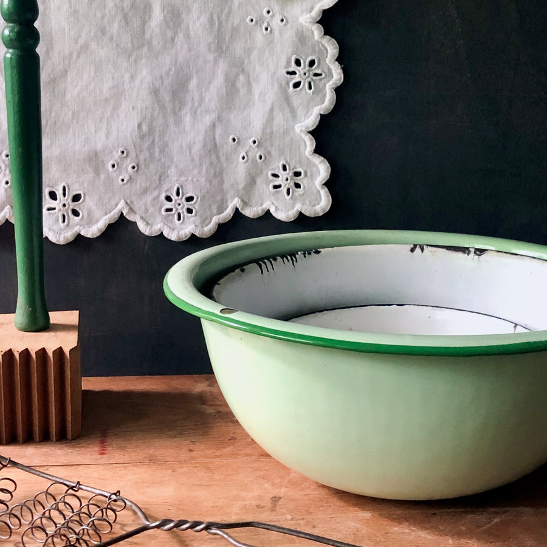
If I drew a straight line from the coiled wire whisk at pixel (101, 521) to the ridged wood block at pixel (30, 379), how long would it be?
10.5 cm
The green enamel bowl at pixel (407, 353) — depth?
49.3 cm
